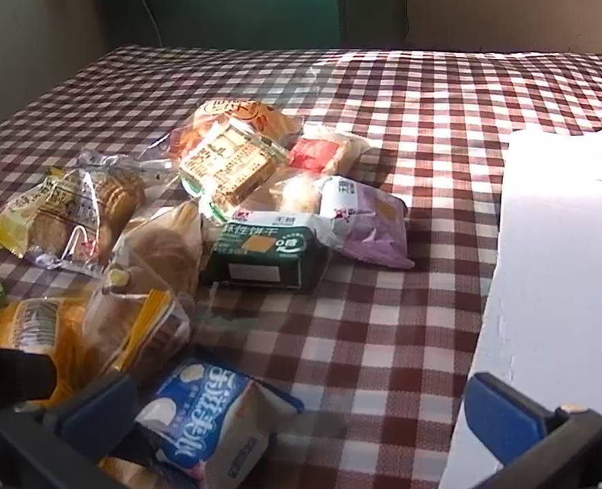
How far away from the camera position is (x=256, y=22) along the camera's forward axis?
97.8 cm

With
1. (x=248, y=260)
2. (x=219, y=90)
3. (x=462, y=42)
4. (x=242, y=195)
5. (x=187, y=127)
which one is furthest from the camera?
(x=462, y=42)

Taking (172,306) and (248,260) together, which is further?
(248,260)

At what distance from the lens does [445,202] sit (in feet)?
1.135

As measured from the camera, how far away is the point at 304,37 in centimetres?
96.4

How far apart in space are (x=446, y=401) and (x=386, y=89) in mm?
387

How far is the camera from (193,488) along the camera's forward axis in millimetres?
173

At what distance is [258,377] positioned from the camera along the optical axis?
0.768ft

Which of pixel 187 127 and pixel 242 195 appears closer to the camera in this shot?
pixel 242 195

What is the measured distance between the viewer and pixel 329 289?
28.0cm

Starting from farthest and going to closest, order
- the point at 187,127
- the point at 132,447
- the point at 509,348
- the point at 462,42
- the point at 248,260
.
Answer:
the point at 462,42, the point at 187,127, the point at 248,260, the point at 509,348, the point at 132,447

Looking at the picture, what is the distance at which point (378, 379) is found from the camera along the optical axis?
0.226m

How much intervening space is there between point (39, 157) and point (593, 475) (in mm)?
508

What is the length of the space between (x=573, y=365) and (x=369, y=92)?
0.378 m

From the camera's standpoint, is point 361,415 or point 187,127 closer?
point 361,415

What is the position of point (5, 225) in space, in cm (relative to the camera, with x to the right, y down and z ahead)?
(-22.3, -1.6, 33.7)

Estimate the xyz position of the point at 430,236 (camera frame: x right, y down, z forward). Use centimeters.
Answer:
(8.2, -0.6, 31.4)

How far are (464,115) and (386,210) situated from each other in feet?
0.731

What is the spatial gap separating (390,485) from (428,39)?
5.578ft

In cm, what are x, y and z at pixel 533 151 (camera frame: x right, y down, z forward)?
(17.8, -7.2, 35.5)

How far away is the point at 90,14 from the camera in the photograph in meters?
1.025

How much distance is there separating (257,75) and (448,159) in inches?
11.18

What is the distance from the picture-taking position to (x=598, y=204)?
32.0 cm
